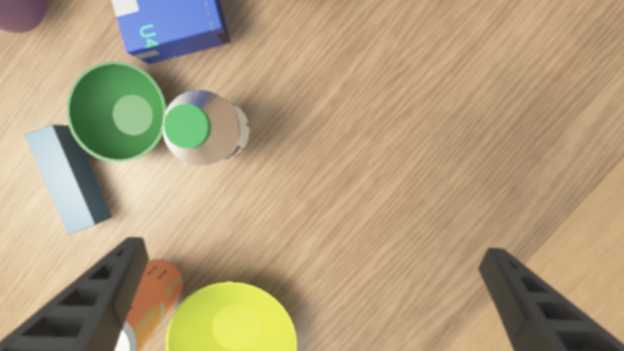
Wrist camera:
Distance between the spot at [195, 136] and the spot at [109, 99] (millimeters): 182
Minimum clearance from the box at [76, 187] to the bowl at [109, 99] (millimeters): 16
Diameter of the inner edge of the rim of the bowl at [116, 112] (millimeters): 87
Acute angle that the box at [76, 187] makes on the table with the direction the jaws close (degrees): 68
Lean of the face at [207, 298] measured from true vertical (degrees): 44
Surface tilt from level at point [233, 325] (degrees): 0
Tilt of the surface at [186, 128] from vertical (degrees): 90
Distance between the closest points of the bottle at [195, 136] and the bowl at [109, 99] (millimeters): 16
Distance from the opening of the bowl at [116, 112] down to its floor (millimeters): 38
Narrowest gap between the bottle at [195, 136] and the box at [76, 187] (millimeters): 112
